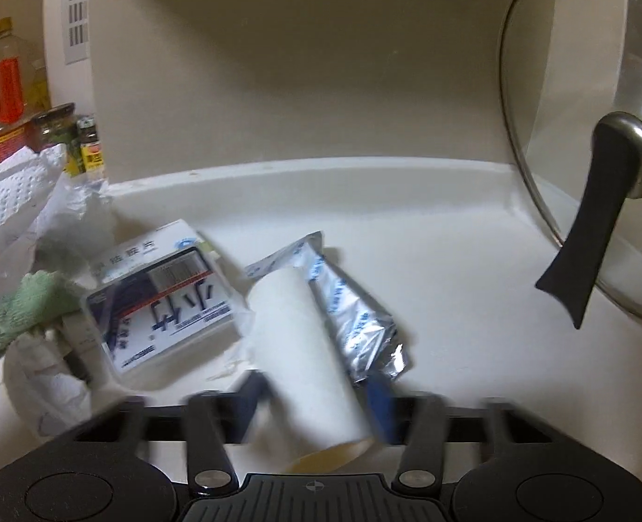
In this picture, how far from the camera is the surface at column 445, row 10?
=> approximately 24.8 centimeters
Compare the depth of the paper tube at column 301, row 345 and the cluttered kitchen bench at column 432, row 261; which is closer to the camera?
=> the paper tube
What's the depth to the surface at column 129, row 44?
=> approximately 20.1 centimeters
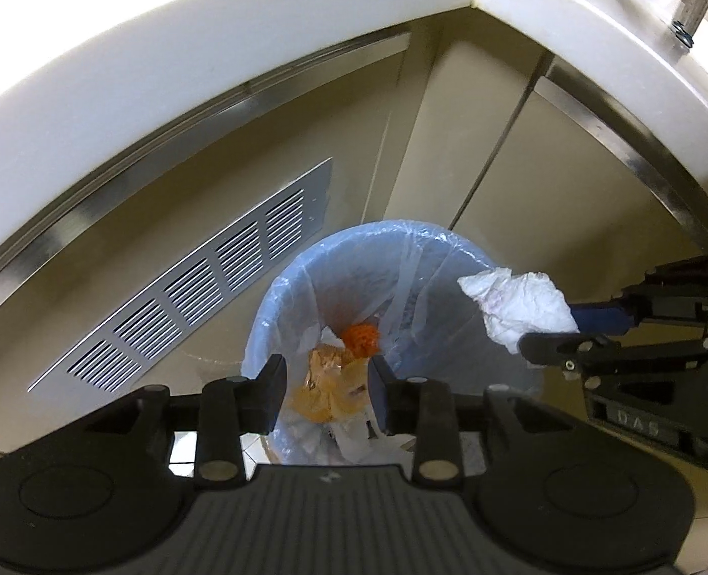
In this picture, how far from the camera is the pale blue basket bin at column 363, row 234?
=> approximately 32.1 centimeters
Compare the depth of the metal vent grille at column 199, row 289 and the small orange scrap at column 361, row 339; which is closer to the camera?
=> the metal vent grille
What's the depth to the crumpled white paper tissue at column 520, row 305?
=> approximately 19.0 centimeters
